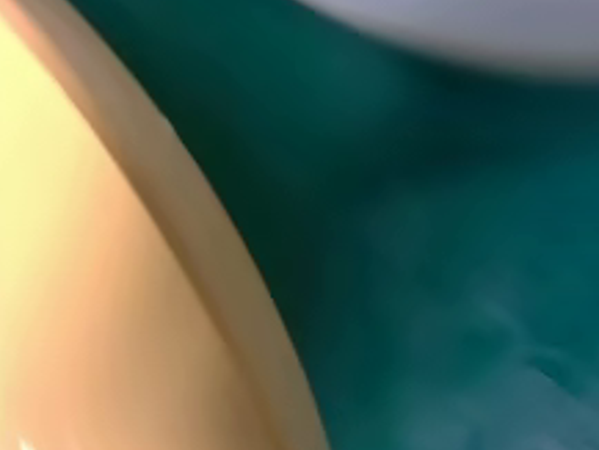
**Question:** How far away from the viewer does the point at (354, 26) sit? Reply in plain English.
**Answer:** It's 14.4 centimeters away.

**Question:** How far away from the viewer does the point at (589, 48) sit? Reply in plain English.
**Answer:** It's 13.4 centimeters away.

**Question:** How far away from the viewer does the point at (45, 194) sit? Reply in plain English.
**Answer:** It's 10.7 centimeters away.

